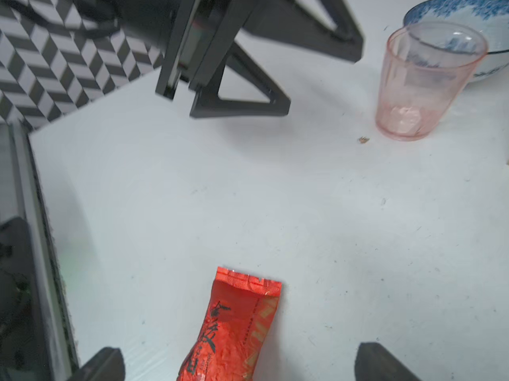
Along the direction of approach, how far does the red tea bag at x=227, y=349 lie ahead of the tips (inches)?
~2.1 inches

